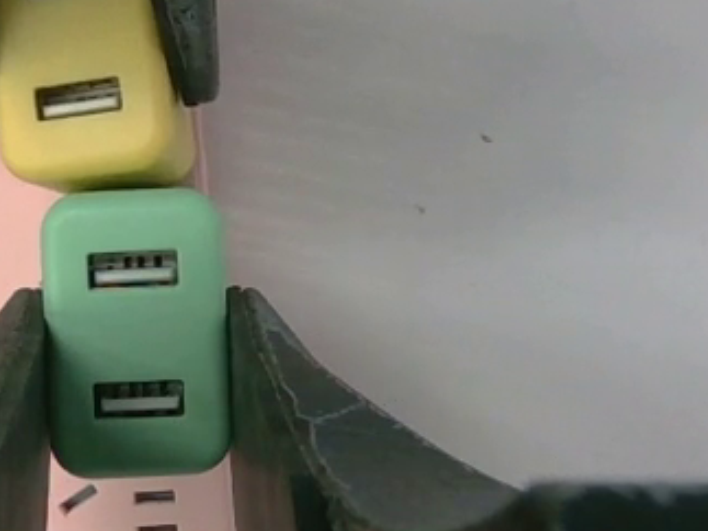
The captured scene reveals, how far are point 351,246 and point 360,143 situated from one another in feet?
0.07

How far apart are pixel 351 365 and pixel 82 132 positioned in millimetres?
107

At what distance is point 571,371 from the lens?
22.5cm

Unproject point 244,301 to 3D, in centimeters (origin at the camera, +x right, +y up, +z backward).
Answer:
(-1.6, -0.5, -13.3)

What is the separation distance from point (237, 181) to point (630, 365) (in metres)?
0.10

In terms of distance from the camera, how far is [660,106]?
21.6 centimetres

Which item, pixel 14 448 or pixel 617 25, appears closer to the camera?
pixel 14 448

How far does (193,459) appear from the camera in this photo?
0.430 feet

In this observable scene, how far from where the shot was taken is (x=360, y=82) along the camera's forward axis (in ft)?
0.69

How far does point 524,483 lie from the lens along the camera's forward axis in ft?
0.75

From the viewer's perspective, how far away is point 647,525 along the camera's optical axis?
3.7 centimetres

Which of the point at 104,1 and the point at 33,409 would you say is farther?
the point at 104,1

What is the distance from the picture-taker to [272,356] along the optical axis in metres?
0.11

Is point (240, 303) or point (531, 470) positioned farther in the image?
point (531, 470)

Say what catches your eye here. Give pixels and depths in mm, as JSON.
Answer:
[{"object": "green plug", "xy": [139, 334], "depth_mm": 128}, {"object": "yellow plug", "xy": [77, 64], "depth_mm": 128}]

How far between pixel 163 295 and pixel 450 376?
0.11 meters

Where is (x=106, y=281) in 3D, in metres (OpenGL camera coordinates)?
(-0.034, -0.002, -0.127)

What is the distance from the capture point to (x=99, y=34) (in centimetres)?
12.8
